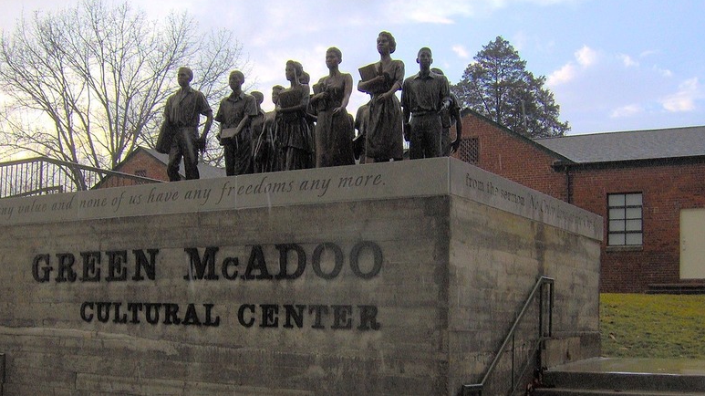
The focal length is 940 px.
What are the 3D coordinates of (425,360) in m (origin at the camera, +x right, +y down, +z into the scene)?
(0.79, 1.76, 10.11)

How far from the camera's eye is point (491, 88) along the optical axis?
65.9m

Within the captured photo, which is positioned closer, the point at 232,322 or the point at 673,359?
the point at 232,322

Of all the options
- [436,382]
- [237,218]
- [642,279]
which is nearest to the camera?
[436,382]

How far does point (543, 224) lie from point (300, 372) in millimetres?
4062

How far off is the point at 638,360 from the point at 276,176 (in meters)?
6.93

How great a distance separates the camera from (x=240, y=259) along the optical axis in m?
11.9

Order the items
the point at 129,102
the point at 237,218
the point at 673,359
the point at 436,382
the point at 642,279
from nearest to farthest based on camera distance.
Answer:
the point at 436,382
the point at 237,218
the point at 673,359
the point at 642,279
the point at 129,102

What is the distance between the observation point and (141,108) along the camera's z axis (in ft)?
138

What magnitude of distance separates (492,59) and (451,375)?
193 ft

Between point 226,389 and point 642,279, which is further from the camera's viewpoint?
point 642,279

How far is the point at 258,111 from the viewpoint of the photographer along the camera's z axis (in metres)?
14.4

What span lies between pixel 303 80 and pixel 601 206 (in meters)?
18.5

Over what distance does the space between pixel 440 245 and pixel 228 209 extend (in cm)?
317

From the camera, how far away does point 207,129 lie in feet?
47.6

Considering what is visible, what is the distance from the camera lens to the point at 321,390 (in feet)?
35.4

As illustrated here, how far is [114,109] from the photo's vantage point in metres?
42.7

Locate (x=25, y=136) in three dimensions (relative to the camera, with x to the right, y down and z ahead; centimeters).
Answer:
(-1451, -274, 4162)

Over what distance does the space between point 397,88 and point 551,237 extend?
10.5ft

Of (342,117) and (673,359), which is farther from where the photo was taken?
(673,359)

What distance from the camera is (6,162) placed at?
1722 centimetres

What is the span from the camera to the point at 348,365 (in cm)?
1063

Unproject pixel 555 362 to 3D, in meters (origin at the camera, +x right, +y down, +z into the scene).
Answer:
(2.89, 2.34, 13.33)
